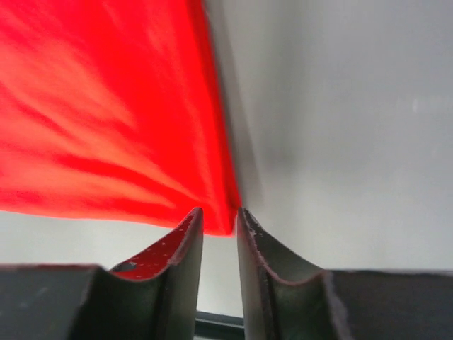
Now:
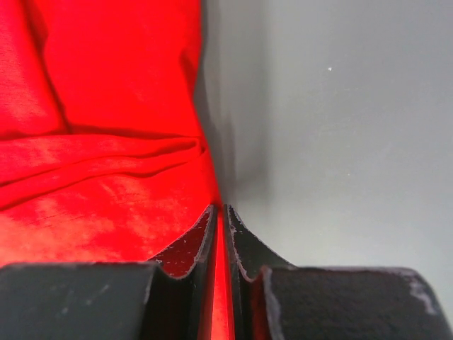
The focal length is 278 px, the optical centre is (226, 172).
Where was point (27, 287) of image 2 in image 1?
on the gripper
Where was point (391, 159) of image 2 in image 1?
out of view
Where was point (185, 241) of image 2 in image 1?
on the gripper
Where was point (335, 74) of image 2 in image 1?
out of view
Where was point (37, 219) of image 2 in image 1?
out of view
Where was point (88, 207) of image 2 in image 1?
out of view
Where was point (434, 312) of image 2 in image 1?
on the gripper
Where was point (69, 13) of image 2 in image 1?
out of view
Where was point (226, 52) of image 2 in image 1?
out of view
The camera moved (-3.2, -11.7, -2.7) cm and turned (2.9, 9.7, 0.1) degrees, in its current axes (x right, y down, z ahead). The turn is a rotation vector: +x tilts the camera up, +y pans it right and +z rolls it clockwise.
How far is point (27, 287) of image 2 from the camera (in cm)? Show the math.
Same point in image 1: it moves with the camera, so can't triangulate
Depth by eye ≈ 3.2 cm
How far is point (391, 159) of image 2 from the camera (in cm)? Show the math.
Same point in image 1: out of view, so can't triangulate
Depth by eye ≈ 13.6 cm
